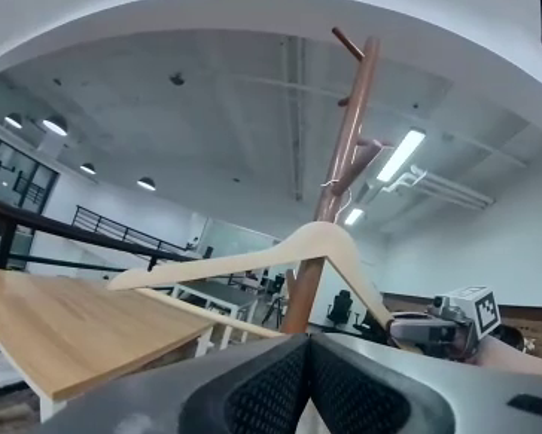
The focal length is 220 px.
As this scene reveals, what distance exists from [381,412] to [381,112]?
119.81 inches

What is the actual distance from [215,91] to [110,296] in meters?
3.08

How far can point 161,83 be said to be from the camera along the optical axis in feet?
10.70

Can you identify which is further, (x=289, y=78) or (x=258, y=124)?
(x=258, y=124)

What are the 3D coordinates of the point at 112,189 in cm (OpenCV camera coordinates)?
(-486.0, -85.5, 631.0)

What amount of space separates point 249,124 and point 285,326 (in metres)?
3.81

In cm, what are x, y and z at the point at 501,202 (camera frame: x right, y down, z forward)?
(284.8, -20.8, 196.5)

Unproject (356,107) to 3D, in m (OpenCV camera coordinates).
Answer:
(0.141, -0.188, 0.344)

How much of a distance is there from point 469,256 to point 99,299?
3.86 meters

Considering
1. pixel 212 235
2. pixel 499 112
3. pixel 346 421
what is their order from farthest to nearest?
1. pixel 212 235
2. pixel 499 112
3. pixel 346 421

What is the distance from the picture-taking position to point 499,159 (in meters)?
1.87

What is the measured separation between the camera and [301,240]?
269mm

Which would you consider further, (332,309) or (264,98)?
(332,309)

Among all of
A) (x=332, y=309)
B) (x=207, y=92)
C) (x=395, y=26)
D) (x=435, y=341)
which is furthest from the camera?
(x=332, y=309)

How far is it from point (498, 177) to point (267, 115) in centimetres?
342.4

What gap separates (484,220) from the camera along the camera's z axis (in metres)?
2.23

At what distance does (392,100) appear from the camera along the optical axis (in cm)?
219.4

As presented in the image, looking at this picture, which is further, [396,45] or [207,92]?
[207,92]

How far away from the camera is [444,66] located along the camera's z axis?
2.172ft

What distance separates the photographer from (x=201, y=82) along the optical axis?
305.5 cm

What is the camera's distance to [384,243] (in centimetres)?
514.9

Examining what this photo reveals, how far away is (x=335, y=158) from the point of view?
0.33 m

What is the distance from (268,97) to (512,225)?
3493mm
